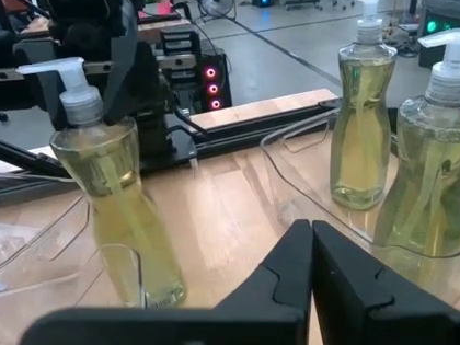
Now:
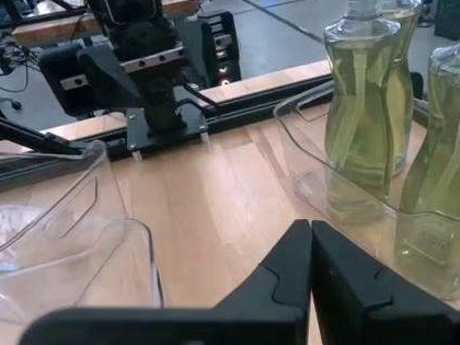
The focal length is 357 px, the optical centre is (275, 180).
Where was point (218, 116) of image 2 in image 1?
[207, 142]
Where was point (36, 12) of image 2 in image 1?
[31, 29]
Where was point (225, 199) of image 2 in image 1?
[211, 225]
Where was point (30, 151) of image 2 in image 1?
[20, 171]
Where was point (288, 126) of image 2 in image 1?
[273, 157]
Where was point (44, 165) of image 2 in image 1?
[35, 185]
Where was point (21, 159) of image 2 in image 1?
[12, 178]
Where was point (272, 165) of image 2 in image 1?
[257, 193]
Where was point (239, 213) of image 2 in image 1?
[224, 238]
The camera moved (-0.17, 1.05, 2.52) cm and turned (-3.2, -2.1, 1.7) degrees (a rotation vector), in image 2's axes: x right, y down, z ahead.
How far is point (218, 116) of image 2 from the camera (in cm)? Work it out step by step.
Match in image 1: (207, 142)
Lens distortion: small
Without the rotation = (207, 142) rotated by (3.2, 2.1, -1.7) degrees = (219, 124)
Shift in y = 124 − 116 = 8 px, too small to triangulate
Depth by eye ≈ 59.1 cm
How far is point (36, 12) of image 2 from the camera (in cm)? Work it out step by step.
Match in image 1: (31, 29)
Lens distortion: small
Without the rotation = (31, 29) rotated by (3.2, 2.1, -1.7) degrees = (39, 16)
Shift in y = 16 − 12 = 4 px, too small to triangulate
Depth by eye ≈ 156.6 cm
